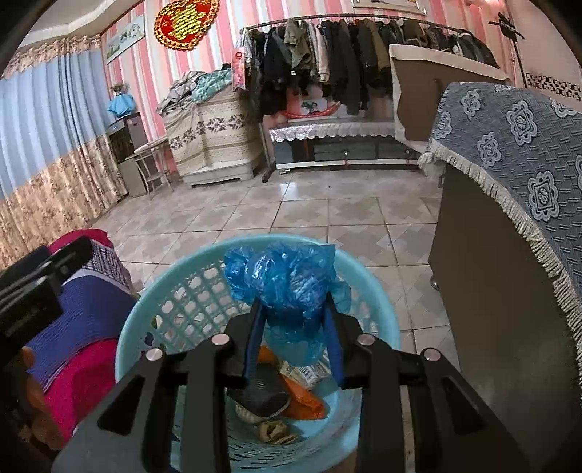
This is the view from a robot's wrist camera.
Operator: Work out whether the dark scrap at (264, 398) or the crumpled blue plastic bag at (287, 280) is the more distant one.
Robot: the dark scrap
Operator: how far the orange wrapper at (306, 400) from the dark scrap at (264, 398)
Robot: approx. 61 mm
Operator: What's the distance to the light-blue waste basket at (182, 291) from the camera position?
Robot: approx. 243 mm
Operator: For this image, is the surface at (234, 372) less than 100 mm away from the camera?
Robot: yes
Operator: Depth check: is the orange wrapper at (306, 400) in front of the surface at (165, 260) from the camera's point of view?
Robot: yes
Operator: Report the depth value at the surface at (467, 220).
Robot: approx. 437 mm
Operator: Of the surface at (442, 140) and the surface at (303, 258), which sits deeper in the scene?
Robot: the surface at (442, 140)
